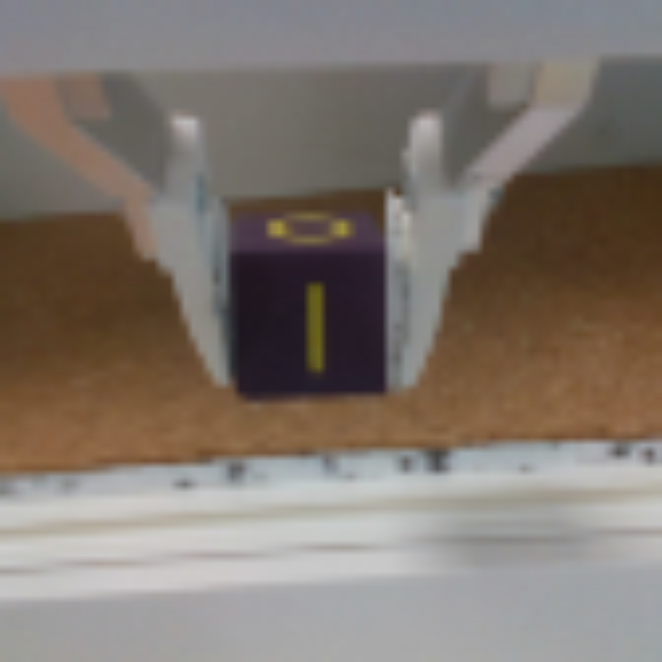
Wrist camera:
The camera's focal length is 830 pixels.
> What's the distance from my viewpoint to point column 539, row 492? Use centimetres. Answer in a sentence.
The z-distance from the camera to point column 539, row 492 is 25.6 centimetres.
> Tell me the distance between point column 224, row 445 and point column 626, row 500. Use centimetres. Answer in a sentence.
Measured point to point, point column 224, row 445 and point column 626, row 500 are 12.7 centimetres apart.
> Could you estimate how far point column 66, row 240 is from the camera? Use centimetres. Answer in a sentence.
The estimated depth of point column 66, row 240 from the camera is 48.8 centimetres.
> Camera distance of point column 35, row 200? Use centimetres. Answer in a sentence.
Measured from the camera, point column 35, row 200 is 53.7 centimetres away.
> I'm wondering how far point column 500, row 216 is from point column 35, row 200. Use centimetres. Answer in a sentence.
Between point column 35, row 200 and point column 500, row 216, the distance is 29.6 centimetres.
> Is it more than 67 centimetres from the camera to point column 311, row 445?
no
